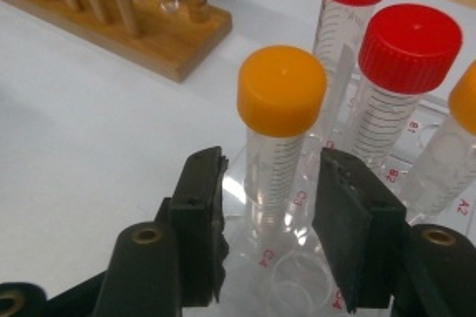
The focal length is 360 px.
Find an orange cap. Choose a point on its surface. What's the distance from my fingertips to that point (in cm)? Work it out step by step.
Where the fingertips would meet: at (263, 179), depth ~ 11.2 cm
Orange cap: at (282, 73), depth ~ 8.3 cm
Forward = object depth - fingertip depth = 8.3 - 11.2 = -2.9 cm
Right of the fingertips ~ 0.2 cm
Down from the fingertips ~ -2.6 cm
Total distance = sqrt(forward**2 + right**2 + down**2) = sqrt((-2.9)**2 + 0.2**2 + (-2.6)**2) = 3.9 cm
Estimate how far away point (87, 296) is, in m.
0.065
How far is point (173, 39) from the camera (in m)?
0.251
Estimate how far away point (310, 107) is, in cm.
8.2
